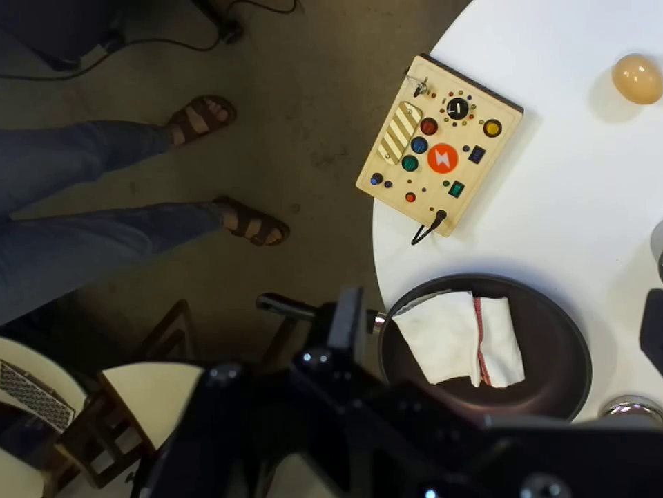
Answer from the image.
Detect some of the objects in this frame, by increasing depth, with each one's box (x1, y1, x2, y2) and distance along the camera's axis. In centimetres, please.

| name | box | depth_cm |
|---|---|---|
| dark frying pan | [379, 274, 592, 420] | 78.4 |
| white cloth | [392, 292, 525, 387] | 82.1 |
| wooden chair | [54, 391, 148, 488] | 122.3 |
| brown sandal | [167, 95, 237, 145] | 157.3 |
| brown sandal | [213, 196, 290, 246] | 166.3 |
| wooden chair | [130, 299, 196, 362] | 167.3 |

